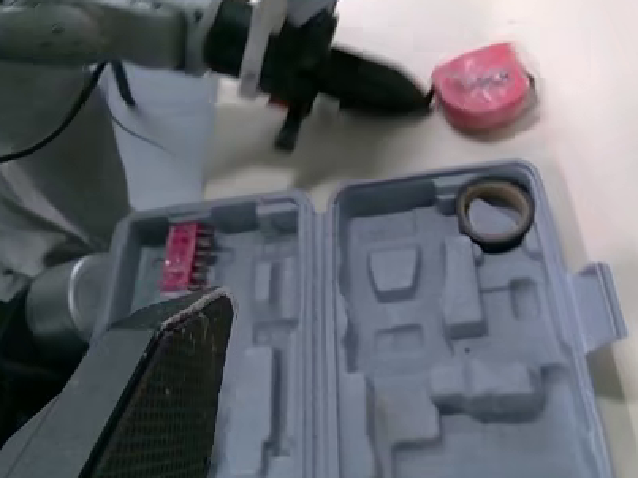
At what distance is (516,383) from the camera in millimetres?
275

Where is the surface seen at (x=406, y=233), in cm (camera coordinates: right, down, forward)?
(5.0, -0.3, 34.7)

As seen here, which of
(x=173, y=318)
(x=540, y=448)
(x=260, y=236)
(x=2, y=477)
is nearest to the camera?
(x=2, y=477)

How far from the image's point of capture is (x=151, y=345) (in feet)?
0.249

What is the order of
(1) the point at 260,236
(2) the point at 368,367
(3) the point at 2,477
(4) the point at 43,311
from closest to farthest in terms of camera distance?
1. (3) the point at 2,477
2. (2) the point at 368,367
3. (1) the point at 260,236
4. (4) the point at 43,311

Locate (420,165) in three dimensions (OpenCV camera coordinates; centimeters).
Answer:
(6.3, -4.6, 37.9)

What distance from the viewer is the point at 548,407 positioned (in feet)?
0.906

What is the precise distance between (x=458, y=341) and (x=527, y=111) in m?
0.167

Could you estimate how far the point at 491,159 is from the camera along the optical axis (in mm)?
369

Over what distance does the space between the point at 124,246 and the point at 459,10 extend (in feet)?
0.933

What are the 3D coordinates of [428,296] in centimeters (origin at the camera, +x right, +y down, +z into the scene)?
(5.8, 3.0, 32.2)

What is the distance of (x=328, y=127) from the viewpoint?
413 mm

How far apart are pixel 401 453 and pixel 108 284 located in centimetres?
19.2

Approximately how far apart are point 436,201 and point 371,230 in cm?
4.1

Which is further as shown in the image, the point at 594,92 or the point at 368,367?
the point at 594,92

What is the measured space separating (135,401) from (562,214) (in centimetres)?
31.3

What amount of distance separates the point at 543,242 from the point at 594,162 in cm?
7.7

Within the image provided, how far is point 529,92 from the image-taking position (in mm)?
372

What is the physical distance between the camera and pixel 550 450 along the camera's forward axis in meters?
0.266

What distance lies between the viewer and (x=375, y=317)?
323 mm

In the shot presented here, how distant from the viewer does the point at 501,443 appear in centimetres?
27.5

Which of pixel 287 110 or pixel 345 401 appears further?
pixel 287 110

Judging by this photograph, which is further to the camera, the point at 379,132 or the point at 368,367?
the point at 379,132
